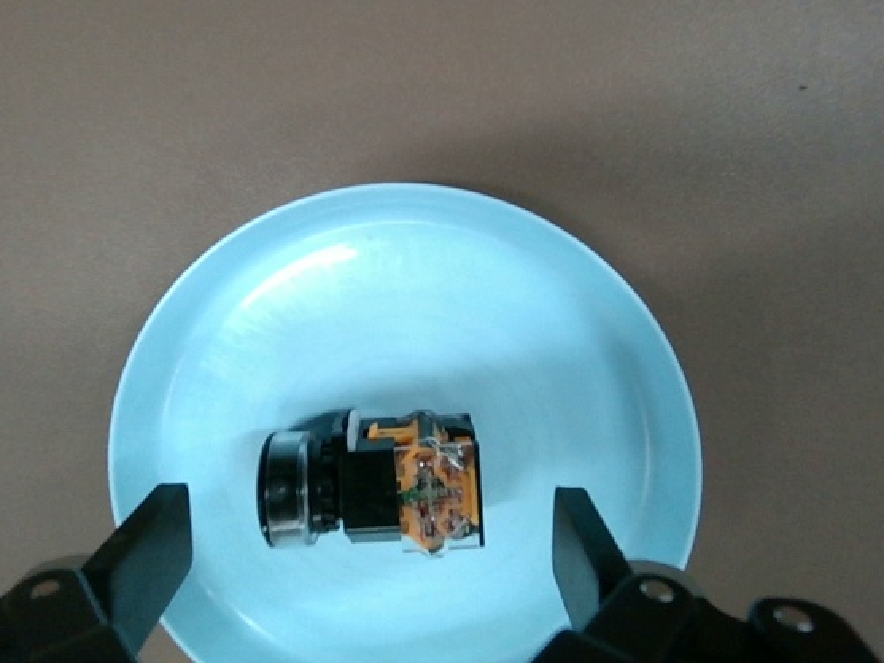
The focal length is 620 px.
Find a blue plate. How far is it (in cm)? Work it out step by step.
Pixel: (393, 298)
Edges: (112, 423), (695, 423)
Span in the image = 695 - 112 = 583 px
Physical span ≈ 17.9 cm
Depth = focal length * physical span / span in the image = 620 * 17.9 / 583 = 19.0 cm
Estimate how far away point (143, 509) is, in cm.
13.4
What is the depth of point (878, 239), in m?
0.194
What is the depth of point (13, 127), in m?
0.202
